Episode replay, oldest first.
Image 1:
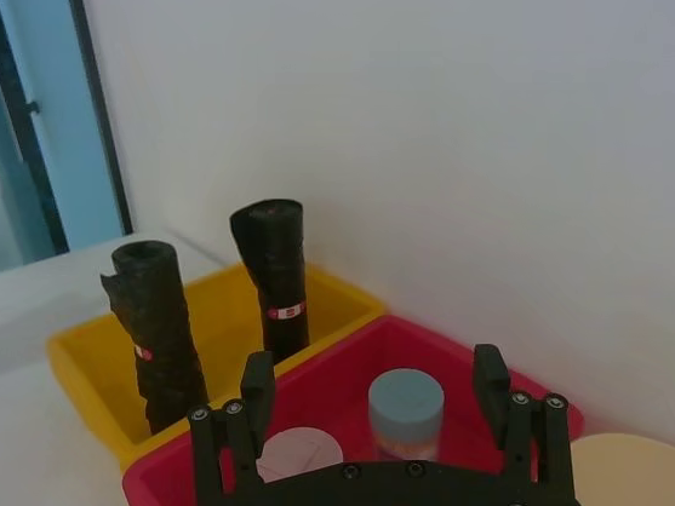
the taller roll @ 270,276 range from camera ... 39 centimetres
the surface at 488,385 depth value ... 15 centimetres
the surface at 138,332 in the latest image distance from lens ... 34 centimetres
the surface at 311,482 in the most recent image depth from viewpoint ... 11 centimetres
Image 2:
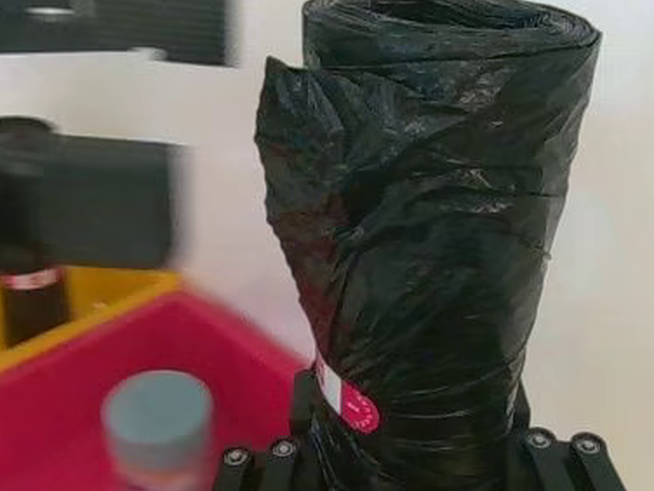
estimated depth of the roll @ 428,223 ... 10 centimetres
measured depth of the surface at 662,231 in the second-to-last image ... 25 centimetres
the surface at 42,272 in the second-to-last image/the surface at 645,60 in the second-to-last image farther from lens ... the surface at 42,272 in the second-to-last image
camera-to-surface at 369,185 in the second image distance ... 10 centimetres
